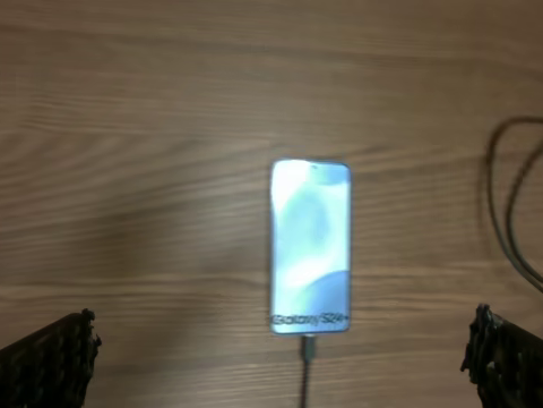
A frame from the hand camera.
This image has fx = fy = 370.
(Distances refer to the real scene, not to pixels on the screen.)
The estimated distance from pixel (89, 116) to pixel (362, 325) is 31.1 cm.
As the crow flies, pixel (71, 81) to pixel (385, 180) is 29.9 cm.
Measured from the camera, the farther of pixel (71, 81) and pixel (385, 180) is pixel (385, 180).
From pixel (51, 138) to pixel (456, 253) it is 39.6 cm.
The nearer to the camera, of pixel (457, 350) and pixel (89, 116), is pixel (89, 116).
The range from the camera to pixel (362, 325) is 35.3 cm.
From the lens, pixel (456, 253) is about 38.0 cm away.
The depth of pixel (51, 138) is 30.1 cm.
